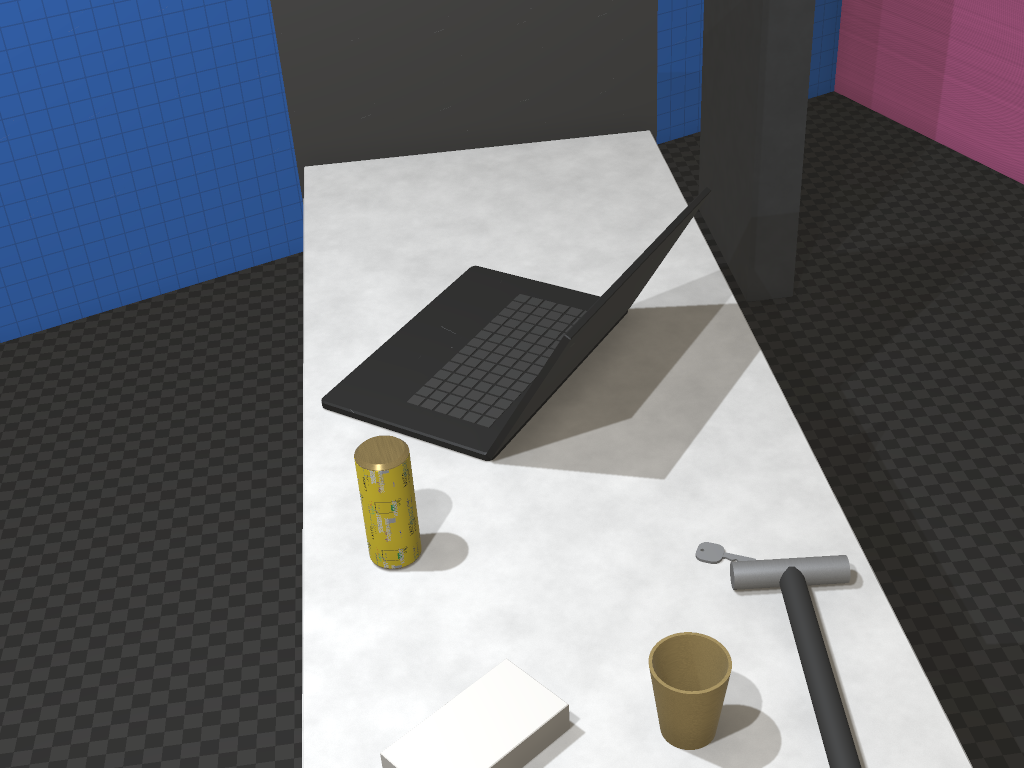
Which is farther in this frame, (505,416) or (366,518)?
(505,416)

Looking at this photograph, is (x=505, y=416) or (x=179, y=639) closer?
(x=505, y=416)

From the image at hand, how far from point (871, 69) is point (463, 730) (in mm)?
3601

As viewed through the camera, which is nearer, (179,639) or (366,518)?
(366,518)

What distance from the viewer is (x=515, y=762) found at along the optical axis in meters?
1.12

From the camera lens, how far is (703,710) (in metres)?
1.10

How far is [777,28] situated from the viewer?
3.01 metres

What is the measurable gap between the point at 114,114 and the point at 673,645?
2603 mm

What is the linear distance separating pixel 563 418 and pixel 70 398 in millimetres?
2046

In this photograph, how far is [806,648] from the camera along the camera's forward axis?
1.19 m

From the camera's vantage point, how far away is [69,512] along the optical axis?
9.459 ft

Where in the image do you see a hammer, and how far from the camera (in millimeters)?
(808,638), 1197 millimeters

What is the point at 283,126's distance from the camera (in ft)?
11.65

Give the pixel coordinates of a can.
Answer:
(388,501)

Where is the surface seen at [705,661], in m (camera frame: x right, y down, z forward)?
(0.165, 0.236, 1.140)

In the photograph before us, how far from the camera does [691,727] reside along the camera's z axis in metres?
1.11

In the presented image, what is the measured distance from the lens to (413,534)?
4.336 feet

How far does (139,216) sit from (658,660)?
2672mm

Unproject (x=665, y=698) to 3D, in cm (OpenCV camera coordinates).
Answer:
(12.6, 25.8, 109.8)
